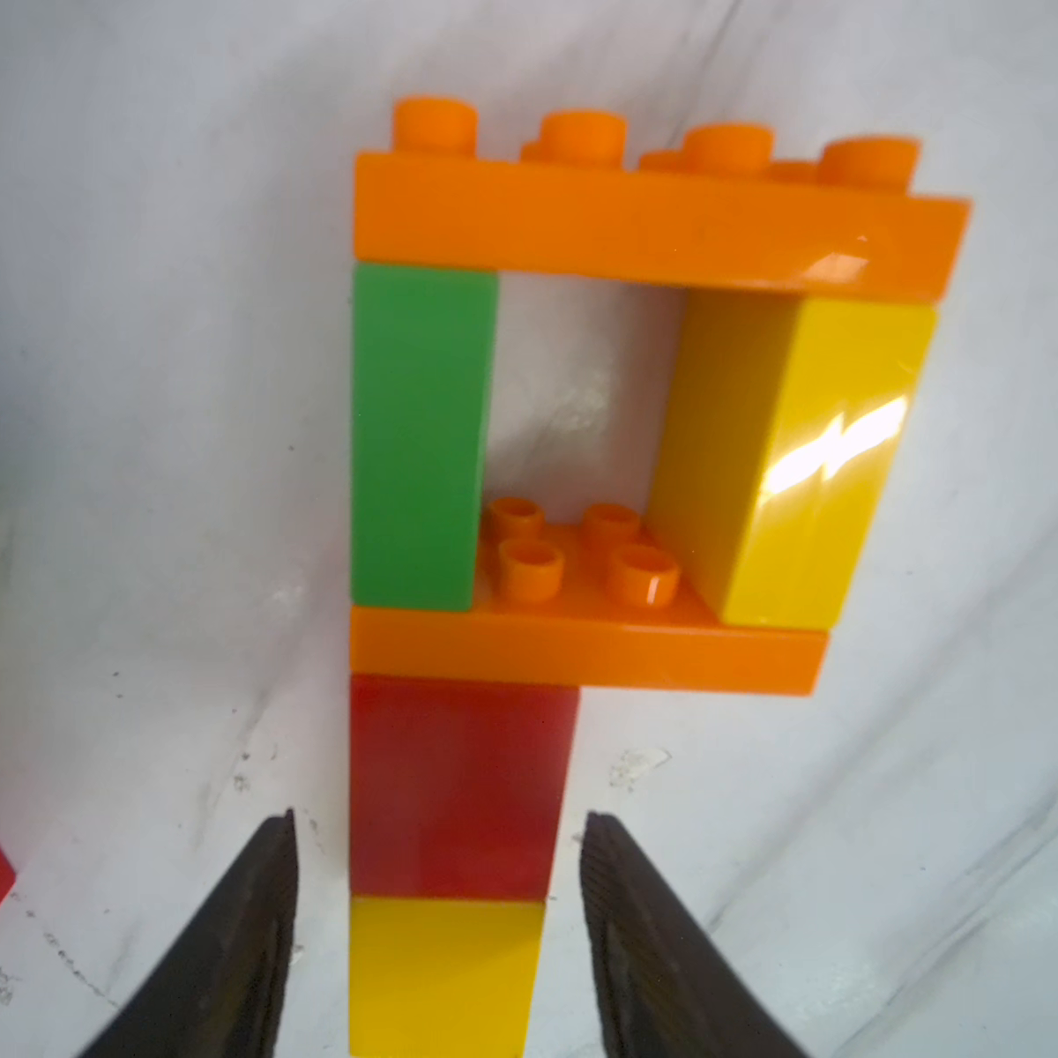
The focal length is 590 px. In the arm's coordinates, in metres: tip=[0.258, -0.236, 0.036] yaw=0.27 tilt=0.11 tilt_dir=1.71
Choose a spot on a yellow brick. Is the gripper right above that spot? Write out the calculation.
Yellow brick: pixel (442, 957)
Going straight down, the gripper lands at: (443, 851)
Offset right in the image ≈ 0.000 m
Offset up in the image ≈ -0.019 m
Image right, in the arm's axes = (cos(yaw), sin(yaw)) = (cos(0.27), sin(0.27)) = (0.964, 0.267)
Image up, in the arm's axes = (-sin(yaw), cos(yaw)) = (-0.267, 0.964)
Move = offset right × image right + offset up × image up = 0.000 × (0.964, 0.267) + (-0.019) × (-0.267, 0.964) = (0.005, -0.018) m
Target = tip + move = (0.258, -0.236) + (0.005, -0.018) = (0.263, -0.254) m
Distance to move = √(0.005² + (-0.018)²) = 0.019 m
Lined up (within 0.02 m)? 0.019 < 0.02, so yes
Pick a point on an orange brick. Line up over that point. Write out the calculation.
Orange brick: pixel (583, 637)
Going straight down, the gripper lands at: (443, 851)
Offset right in the image ≈ 0.018 m
Offset up in the image ≈ 0.040 m
Image right, in the arm's axes = (cos(yaw), sin(yaw)) = (cos(0.27), sin(0.27)) = (0.964, 0.267)
Image up, in the arm's axes = (-sin(yaw), cos(yaw)) = (-0.267, 0.964)
Move = offset right × image right + offset up × image up = 0.018 × (0.964, 0.267) + 0.040 × (-0.267, 0.964) = (0.007, 0.043) m
Target = tip + move = (0.258, -0.236) + (0.007, 0.043) = (0.265, -0.193) m
Distance to move = √(0.007² + 0.043²) = 0.044 m
Lined up before moving (within 0.02 m)? 0.044 ≥ 0.02, so no
